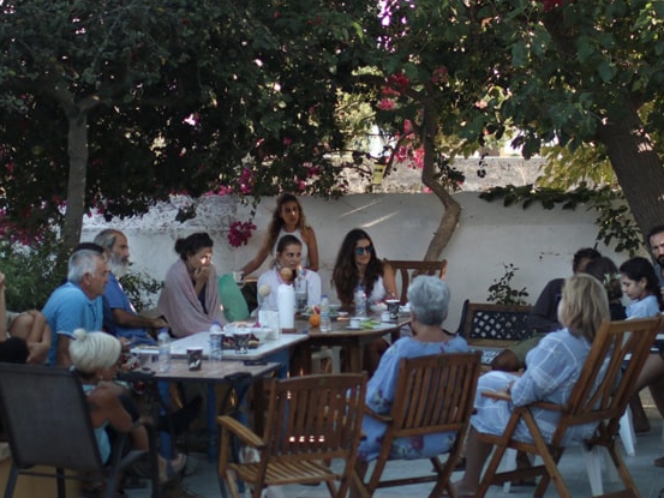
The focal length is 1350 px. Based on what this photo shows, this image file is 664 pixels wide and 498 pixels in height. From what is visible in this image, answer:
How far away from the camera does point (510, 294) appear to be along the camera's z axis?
39.4 feet

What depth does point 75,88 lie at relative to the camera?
8817mm

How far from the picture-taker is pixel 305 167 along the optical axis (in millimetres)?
10468

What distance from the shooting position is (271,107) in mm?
8870

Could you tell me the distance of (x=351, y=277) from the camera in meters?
9.81

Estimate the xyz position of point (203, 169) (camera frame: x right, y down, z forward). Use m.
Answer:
(-0.93, -0.58, 9.83)

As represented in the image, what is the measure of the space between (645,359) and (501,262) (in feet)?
18.5

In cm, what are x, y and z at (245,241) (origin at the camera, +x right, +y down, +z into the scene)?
(-81, -7, 1269)

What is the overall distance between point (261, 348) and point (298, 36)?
2499 millimetres

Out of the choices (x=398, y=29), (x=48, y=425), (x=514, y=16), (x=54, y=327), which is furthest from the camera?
(x=398, y=29)

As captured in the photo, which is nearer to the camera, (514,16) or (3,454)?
(3,454)

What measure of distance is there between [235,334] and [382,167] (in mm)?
6487

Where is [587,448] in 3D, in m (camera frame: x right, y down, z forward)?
(1.29, 1.00, 6.75)

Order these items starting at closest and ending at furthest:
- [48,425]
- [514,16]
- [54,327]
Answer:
[48,425] < [54,327] < [514,16]

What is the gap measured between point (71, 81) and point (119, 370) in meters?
2.73

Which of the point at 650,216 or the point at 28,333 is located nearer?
the point at 28,333

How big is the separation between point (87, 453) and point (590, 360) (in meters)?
2.35

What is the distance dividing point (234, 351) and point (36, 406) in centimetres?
160

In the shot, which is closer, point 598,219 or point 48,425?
point 48,425

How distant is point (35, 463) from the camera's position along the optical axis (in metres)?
6.03

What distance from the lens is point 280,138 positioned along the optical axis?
32.0ft

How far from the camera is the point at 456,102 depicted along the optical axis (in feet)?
35.6

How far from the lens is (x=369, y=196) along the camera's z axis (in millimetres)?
12590
